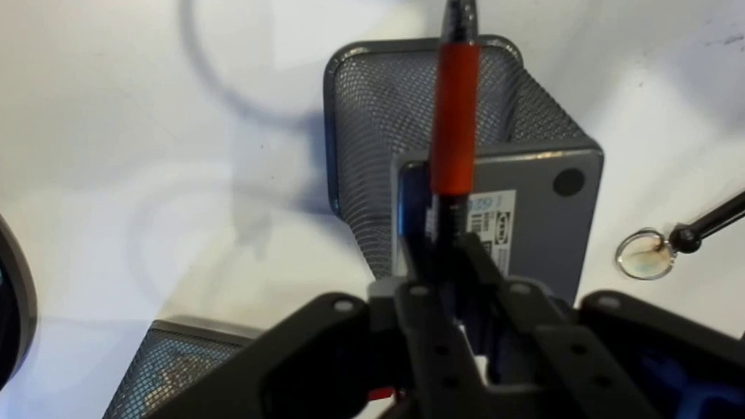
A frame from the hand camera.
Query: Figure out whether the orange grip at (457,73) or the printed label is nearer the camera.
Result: The orange grip.
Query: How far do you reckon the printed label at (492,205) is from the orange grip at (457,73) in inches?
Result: 2.0 inches.
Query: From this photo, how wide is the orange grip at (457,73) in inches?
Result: 0.4 inches.
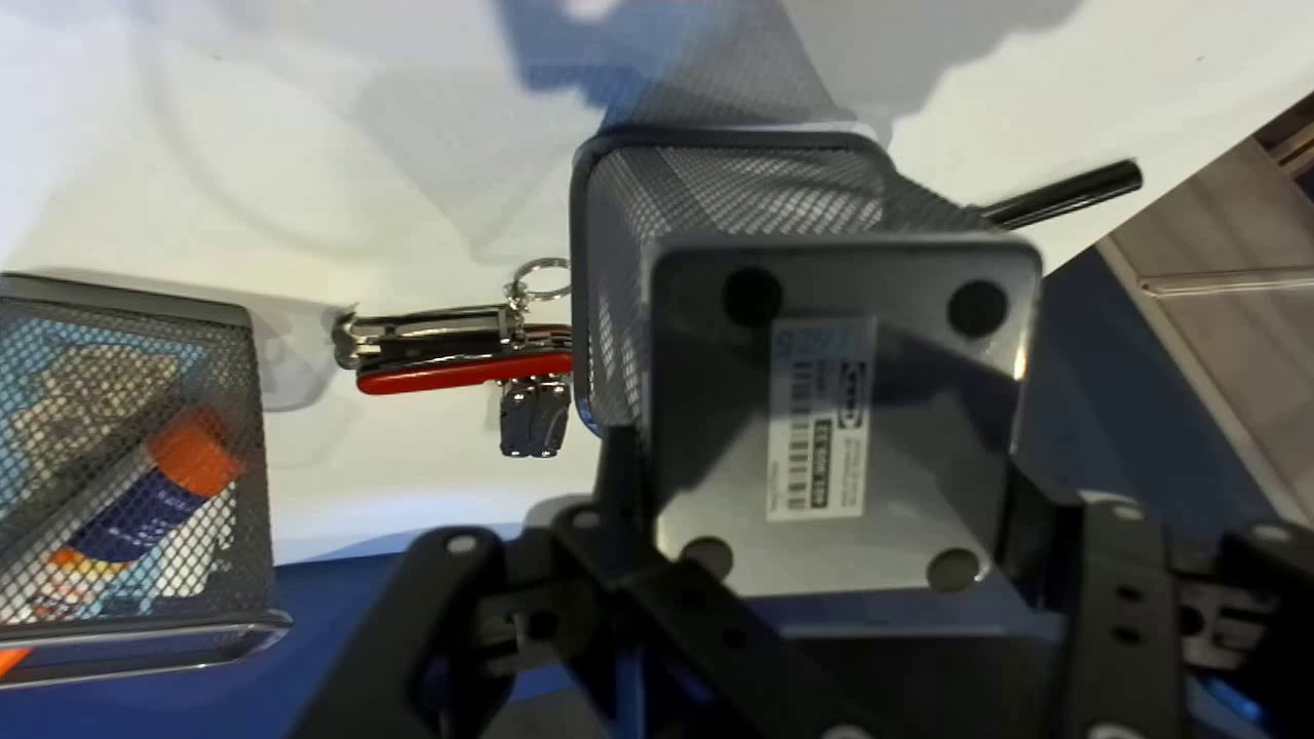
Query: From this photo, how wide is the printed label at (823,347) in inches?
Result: 0.7 inches.
